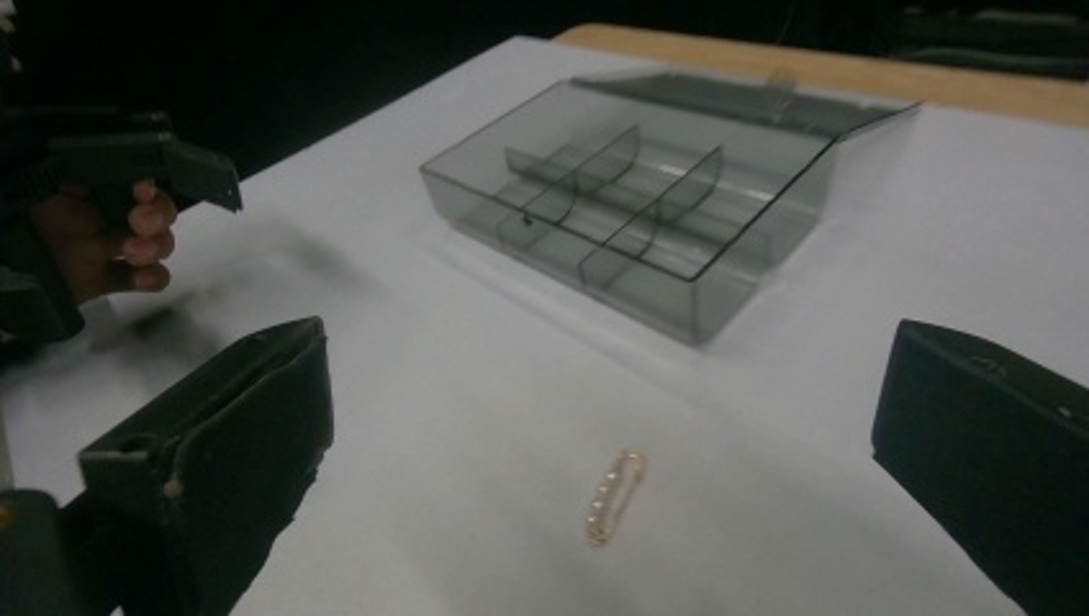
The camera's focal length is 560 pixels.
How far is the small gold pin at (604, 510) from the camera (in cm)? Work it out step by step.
Physical size: about 3.8 cm
Opposite edges: (588, 543), (636, 452)
Size in the image = sqrt((636 - 588)^2 + (543 - 452)^2) = 103 px
Distance = focal length * physical size / size in the image = 560 * 3.8 / 103 = 20.7 cm
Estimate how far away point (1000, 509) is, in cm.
7.0
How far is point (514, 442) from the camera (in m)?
0.229
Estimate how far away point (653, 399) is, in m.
0.232
